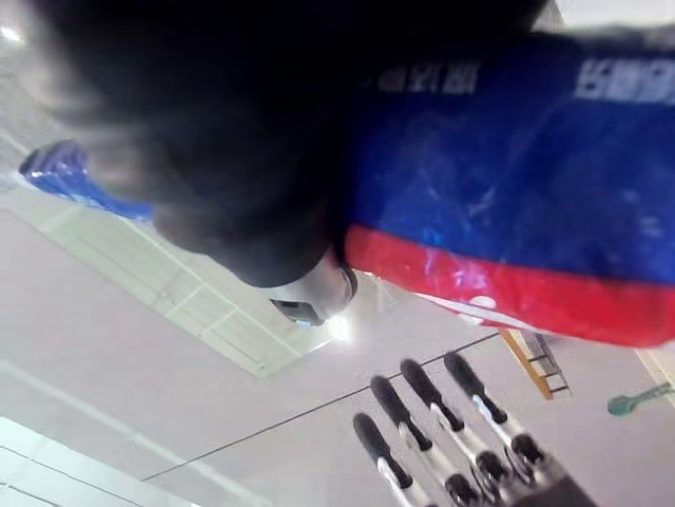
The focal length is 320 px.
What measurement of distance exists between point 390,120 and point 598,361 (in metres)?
0.878

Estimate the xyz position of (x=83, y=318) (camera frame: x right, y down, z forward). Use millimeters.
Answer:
(-649, 143, 843)

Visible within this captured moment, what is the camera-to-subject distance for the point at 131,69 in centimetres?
4.7

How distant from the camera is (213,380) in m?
0.920

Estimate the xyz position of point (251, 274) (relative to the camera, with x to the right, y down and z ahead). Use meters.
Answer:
(-0.020, 0.002, 0.082)

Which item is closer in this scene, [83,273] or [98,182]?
[98,182]

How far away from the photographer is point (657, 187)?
0.046 meters

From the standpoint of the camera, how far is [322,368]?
0.831 metres

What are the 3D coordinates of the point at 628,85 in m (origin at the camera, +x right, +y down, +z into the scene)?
(0.043, -0.026, 0.045)

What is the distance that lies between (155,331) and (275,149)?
913mm

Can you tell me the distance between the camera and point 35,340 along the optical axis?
925 mm

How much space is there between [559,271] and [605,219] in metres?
0.011

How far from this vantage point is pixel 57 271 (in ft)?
2.519

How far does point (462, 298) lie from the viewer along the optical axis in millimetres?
71

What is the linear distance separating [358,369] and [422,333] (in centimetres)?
20.1

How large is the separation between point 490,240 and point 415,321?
671mm

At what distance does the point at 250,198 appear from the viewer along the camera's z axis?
65 millimetres

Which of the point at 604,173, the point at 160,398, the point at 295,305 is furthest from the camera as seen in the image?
the point at 160,398

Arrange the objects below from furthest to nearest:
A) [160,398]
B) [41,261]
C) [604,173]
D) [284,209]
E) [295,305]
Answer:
[160,398] → [41,261] → [295,305] → [284,209] → [604,173]

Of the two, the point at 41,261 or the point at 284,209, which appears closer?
the point at 284,209

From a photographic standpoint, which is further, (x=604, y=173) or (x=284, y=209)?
(x=284, y=209)

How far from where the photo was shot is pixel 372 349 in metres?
0.770

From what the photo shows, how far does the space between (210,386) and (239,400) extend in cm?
9.8
